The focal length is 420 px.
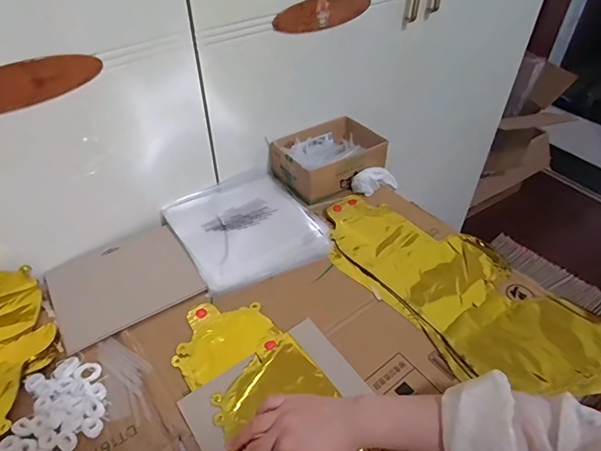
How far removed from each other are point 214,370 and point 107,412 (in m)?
0.125

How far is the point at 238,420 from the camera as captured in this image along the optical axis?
1.544ft

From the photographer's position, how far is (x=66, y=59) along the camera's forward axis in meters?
0.502

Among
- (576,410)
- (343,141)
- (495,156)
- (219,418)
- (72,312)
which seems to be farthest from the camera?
(495,156)

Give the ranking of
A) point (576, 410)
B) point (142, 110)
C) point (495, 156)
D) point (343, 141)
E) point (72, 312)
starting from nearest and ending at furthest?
point (576, 410)
point (72, 312)
point (142, 110)
point (343, 141)
point (495, 156)

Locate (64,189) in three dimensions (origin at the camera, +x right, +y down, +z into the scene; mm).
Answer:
(-362, -55, 637)

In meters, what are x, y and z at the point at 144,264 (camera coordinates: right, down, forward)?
(-0.241, 0.061, 0.642)

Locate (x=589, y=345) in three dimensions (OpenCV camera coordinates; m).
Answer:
(0.379, 0.158, 0.557)

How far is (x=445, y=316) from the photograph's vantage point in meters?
0.598

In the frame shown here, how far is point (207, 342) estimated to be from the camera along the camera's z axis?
54.1 centimetres

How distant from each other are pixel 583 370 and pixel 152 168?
2.246 feet

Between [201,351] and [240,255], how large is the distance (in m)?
0.176

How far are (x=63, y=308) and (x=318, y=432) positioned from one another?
39.5cm

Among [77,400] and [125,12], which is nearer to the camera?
[77,400]

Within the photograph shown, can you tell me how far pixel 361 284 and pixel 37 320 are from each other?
1.486 ft

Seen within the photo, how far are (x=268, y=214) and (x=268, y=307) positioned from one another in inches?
7.05

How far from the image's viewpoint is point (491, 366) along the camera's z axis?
0.533m

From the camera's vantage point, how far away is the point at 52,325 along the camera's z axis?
20.93 inches

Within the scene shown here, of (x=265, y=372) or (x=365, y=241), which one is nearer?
(x=265, y=372)

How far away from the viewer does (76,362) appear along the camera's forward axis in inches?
20.22

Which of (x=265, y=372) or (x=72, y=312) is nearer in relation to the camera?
(x=265, y=372)

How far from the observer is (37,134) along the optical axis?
0.605m

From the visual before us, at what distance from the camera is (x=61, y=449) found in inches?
17.35
